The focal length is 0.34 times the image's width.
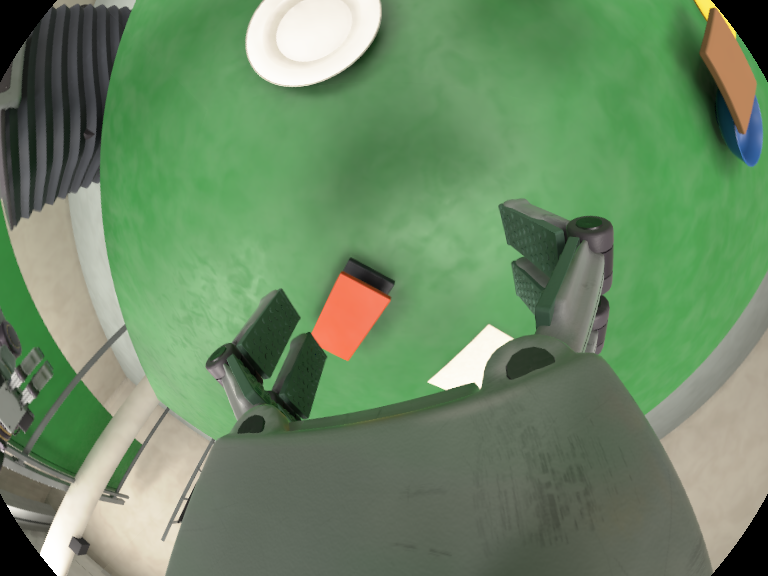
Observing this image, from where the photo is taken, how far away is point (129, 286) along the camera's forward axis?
0.361 m

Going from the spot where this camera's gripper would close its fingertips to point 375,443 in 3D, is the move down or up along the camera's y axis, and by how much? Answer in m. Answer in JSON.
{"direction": "down", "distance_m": 0.021}

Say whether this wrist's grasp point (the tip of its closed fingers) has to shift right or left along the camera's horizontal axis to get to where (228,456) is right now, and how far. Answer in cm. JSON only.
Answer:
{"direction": "left", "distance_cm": 4.0}

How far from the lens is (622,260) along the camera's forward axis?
0.644 feet

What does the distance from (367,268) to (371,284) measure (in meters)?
0.016

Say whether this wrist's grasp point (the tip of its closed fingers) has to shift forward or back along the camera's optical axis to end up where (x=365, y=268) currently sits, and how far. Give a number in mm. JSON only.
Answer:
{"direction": "forward", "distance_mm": 117}

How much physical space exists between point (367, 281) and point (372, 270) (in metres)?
0.012

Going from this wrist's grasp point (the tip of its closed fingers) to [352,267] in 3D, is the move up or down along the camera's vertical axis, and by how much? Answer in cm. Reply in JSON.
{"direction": "up", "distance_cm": 2.1}

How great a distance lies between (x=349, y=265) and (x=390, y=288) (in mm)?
45

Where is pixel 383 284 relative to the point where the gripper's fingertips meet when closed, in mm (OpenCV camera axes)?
(-9, -5, 122)

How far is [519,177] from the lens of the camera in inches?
7.25

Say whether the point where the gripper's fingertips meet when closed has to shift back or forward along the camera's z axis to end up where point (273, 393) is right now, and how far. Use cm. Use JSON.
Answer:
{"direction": "back", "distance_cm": 2.5}

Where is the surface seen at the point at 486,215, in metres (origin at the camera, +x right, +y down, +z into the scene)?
(0.088, -0.062, 0.207)

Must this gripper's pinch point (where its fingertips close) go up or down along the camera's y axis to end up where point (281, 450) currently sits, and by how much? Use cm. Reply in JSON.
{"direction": "down", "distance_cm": 2.7}

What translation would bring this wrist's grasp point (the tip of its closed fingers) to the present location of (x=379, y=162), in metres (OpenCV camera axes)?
(-0.013, -0.104, 0.070)

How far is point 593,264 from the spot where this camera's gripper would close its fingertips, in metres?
0.089

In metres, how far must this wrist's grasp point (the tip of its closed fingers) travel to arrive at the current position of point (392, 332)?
0.170

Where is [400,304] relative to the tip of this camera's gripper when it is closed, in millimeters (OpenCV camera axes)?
(8, 16, 141)

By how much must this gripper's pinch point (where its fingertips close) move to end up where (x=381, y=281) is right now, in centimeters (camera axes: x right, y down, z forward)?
(-1.1, -0.8, 12.1)

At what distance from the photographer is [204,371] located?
44.5 cm
